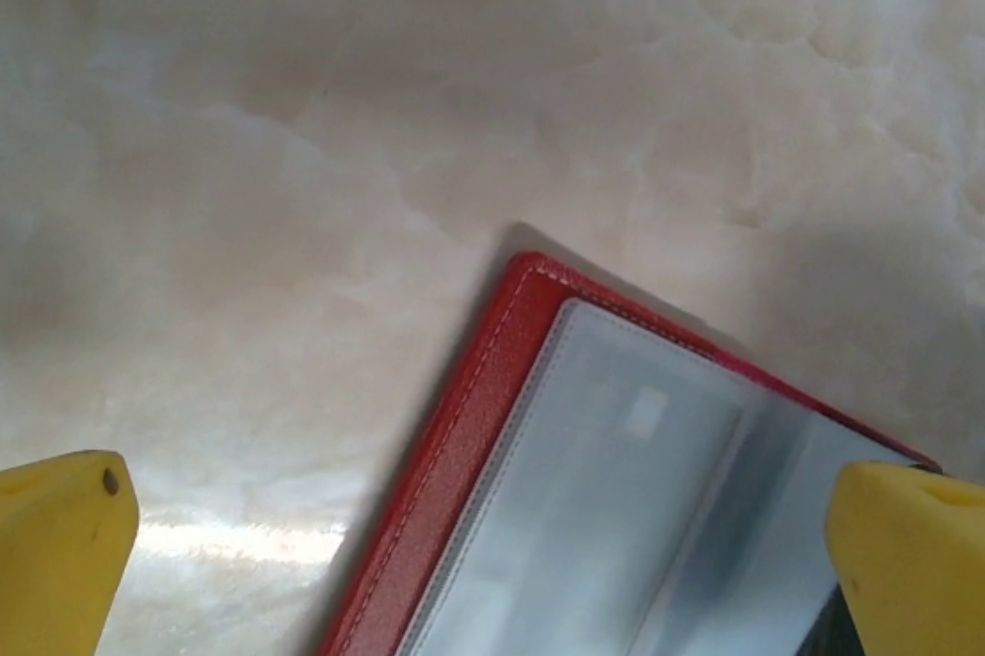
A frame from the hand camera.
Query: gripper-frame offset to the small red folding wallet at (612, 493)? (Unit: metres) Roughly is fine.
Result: Right 0.03 metres, down 0.05 metres and forward 0.05 metres
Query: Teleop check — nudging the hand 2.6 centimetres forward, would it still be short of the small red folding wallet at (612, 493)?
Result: Yes
